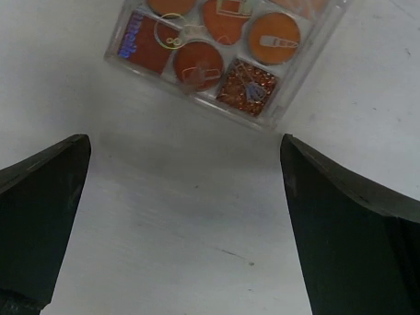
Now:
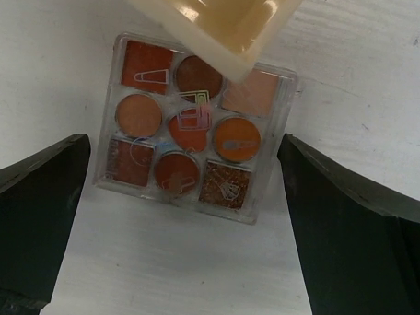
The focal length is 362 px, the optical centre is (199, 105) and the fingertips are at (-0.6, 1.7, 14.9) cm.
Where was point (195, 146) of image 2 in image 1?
[229, 36]
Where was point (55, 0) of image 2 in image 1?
out of view
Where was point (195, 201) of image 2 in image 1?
[212, 99]
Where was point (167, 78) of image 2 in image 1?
out of view
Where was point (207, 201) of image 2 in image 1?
[225, 102]
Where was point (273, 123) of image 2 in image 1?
[315, 30]
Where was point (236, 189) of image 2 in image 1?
[262, 91]
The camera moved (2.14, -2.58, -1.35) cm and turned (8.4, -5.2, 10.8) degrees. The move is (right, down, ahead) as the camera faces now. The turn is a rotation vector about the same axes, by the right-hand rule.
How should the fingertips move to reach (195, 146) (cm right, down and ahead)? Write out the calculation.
Match in image 1: (229, 36)
Lens distortion: small
Without the rotation = (229, 36) rotated by (-8.4, 5.2, -10.8) degrees = (253, 82)
Disparity in y = 82 - 146 = -64 px
Pixels from centre = 82 - 105 = -23 px
Depth = (focal length * move down - pixels from centre * move ahead) / disparity = (362 * (-2.58) - (-23) * (-1.35)) / (-64) = (-933.96 - 31.05) / (-64) = -965.01 / (-64) = 15.1 cm
Right of the camera = (x - centre x) * depth / focal length = (195 - 199) * 15.1 / 362 = -0.2 cm
Down from the camera = (y - centre y) * depth / focal length = (146 - 105) * 15.1 / 362 = 1.7 cm
Offset = (right, down, depth) - fingertips = (-0.2, 1.7, 15.1) - (-0.6, 1.7, 14.9) = (0.4, 0.0, 0.2) cm
Would closing now pinch that exact spot? yes
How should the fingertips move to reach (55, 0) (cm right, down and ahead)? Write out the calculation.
Match in image 1: out of view, so can't triangulate
Estimated depth ≈ 14.4 cm
Right of the camera = (x - centre x) * depth / focal length = (55 - 199) * 14.4 / 362 = -5.7 cm
Down from the camera = (y - centre y) * depth / focal length = (0 - 105) * 14.4 / 362 = -4.2 cm
Offset = (right, down, depth) - fingertips = (-5.7, -4.2, 14.4) - (-0.6, 1.7, 14.9) = (-5.1, -5.9, -0.5) cm
Would closing now pinch that exact spot? no
